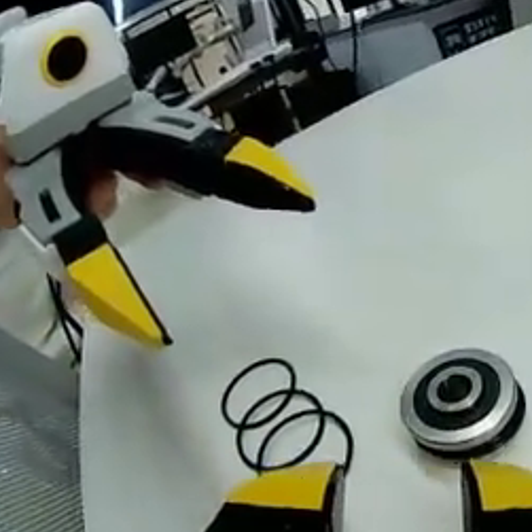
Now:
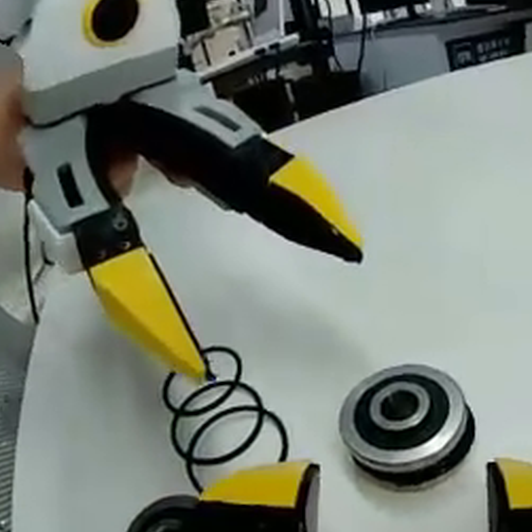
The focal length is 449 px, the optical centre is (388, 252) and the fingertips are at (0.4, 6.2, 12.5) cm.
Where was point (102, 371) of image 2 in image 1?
[149, 397]
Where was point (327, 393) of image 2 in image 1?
[381, 386]
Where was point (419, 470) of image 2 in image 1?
[478, 445]
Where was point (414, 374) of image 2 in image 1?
[465, 357]
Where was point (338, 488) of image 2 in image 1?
[402, 471]
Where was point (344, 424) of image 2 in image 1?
[405, 412]
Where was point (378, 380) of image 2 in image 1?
[432, 367]
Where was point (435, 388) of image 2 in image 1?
[486, 369]
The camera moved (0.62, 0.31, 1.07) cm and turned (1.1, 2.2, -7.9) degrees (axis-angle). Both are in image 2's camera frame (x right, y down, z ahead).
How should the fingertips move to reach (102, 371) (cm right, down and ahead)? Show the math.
Match in image 1: (149, 397)
Lens distortion: too large to triangulate
Depth ≈ 20.9 cm
Right of the camera ≈ -16.1 cm
Down from the camera ≈ 6.7 cm
Offset = (right, down, depth) - fingertips = (-16.1, 6.7, 20.9) - (0.4, 6.2, 12.5) = (-16.5, 0.5, 8.4) cm
Between the fingers? no
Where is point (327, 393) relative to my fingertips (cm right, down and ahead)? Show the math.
Match in image 1: (381, 386)
Lens distortion: too large to triangulate
Depth ≈ 17.2 cm
Right of the camera ≈ -2.5 cm
Down from the camera ≈ 5.6 cm
Offset = (right, down, depth) - fingertips = (-2.5, 5.6, 17.2) - (0.4, 6.2, 12.5) = (-2.9, -0.6, 4.7) cm
Between the fingers? no
